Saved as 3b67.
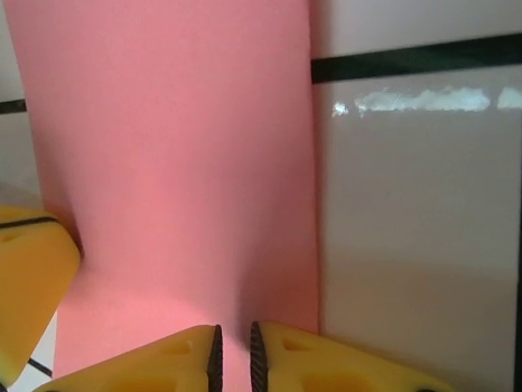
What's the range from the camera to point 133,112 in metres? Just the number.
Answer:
0.100
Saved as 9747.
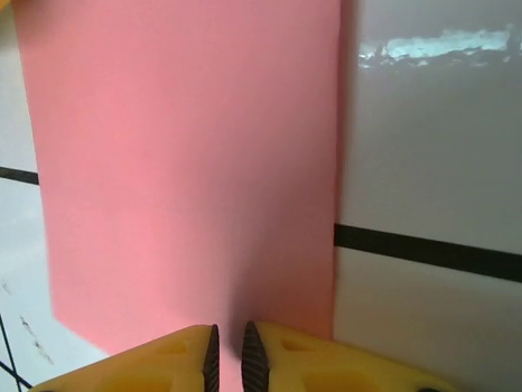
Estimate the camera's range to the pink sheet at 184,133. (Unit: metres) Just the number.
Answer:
0.090
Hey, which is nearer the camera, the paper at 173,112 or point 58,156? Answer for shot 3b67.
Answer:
paper at 173,112
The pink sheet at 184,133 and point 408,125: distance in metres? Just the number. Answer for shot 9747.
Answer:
0.045
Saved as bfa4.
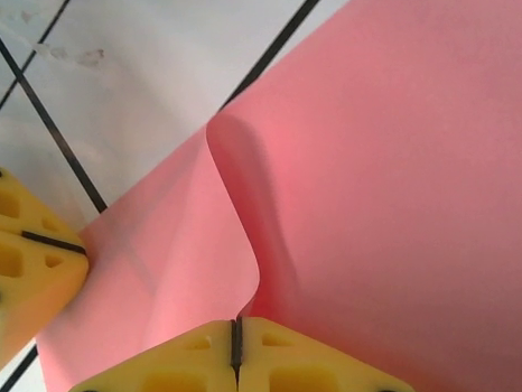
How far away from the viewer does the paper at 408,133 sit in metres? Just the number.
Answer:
0.098
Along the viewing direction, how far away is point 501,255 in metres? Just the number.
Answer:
0.086
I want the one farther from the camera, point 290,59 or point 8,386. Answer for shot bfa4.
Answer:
point 8,386
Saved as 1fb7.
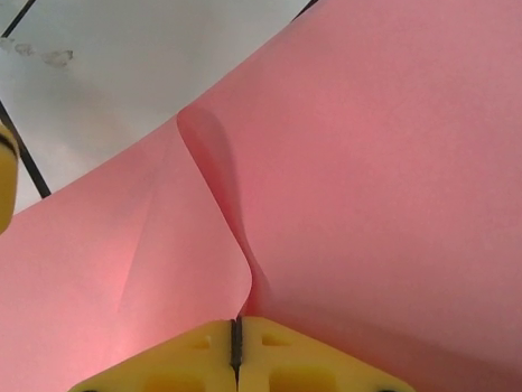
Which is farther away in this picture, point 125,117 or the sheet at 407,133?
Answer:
point 125,117
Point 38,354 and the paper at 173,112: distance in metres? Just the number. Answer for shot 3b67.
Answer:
0.127
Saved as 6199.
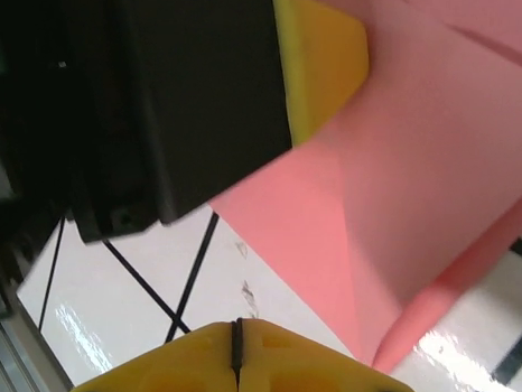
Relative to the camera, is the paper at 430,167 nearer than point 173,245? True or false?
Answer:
true
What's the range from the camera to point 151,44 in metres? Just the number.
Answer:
0.086
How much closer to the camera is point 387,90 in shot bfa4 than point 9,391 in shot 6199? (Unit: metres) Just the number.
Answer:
0.211
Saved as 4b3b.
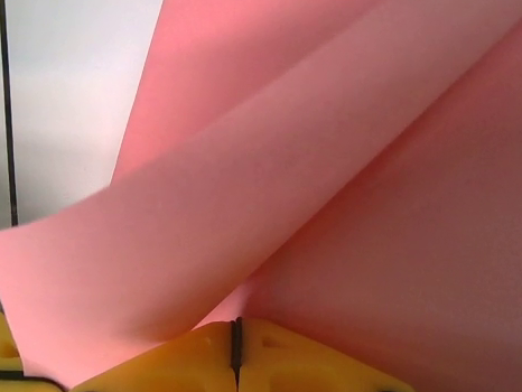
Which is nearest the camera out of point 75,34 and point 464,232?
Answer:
point 464,232
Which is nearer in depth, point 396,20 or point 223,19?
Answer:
point 396,20
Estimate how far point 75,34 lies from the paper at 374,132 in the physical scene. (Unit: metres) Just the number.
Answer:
0.084
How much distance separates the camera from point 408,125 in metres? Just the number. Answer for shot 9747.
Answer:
0.062
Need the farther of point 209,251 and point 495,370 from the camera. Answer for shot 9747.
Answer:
point 209,251
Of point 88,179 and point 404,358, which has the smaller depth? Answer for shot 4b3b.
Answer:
point 404,358
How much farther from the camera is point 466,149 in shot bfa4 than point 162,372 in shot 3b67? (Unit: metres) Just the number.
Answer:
0.022
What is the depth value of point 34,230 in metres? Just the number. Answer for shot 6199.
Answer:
0.088
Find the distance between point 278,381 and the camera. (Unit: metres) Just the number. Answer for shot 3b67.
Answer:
0.068
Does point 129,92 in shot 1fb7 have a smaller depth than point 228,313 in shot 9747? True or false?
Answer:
false
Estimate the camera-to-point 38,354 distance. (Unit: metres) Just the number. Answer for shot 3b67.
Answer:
0.166
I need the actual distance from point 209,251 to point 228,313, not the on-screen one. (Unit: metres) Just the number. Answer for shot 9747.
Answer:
0.015
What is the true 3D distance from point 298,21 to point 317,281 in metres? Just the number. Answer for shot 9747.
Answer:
0.044
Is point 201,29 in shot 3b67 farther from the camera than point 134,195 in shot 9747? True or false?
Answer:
false
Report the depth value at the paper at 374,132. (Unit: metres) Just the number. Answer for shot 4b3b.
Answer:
0.071
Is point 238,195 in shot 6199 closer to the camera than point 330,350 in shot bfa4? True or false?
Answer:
false
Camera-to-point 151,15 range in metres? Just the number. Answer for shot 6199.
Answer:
0.085
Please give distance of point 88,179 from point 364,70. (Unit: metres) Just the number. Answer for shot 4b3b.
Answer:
0.081
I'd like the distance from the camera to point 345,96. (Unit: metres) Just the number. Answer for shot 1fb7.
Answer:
0.101
